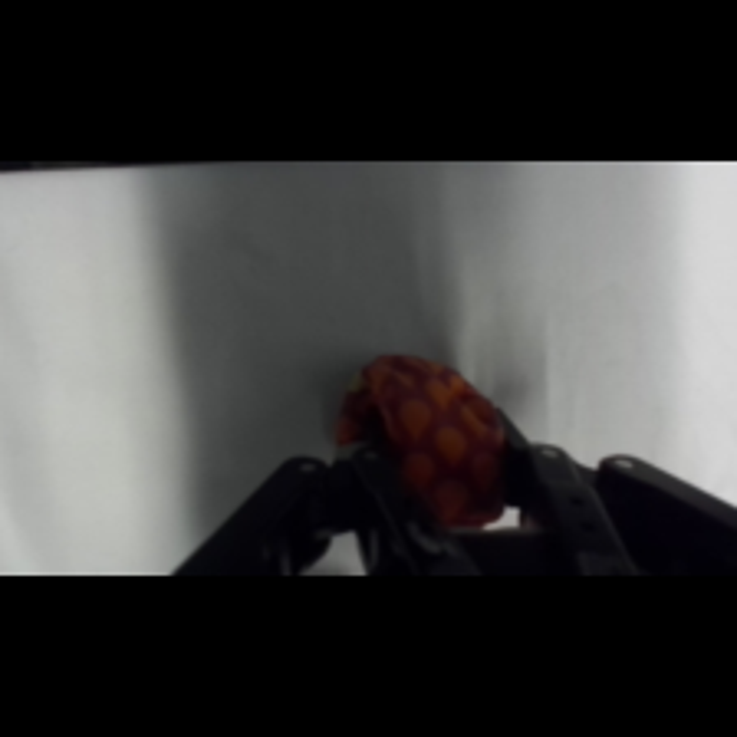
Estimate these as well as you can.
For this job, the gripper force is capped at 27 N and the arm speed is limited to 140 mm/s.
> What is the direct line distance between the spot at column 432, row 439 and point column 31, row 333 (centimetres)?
It's about 15.0 cm.
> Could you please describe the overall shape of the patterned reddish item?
It has a rounded, somewhat lumpy shape.
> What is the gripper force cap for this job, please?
27 N
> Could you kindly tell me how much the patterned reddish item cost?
I'm sorry, but the price can't be told from this photo.
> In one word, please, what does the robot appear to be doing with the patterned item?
Grasping
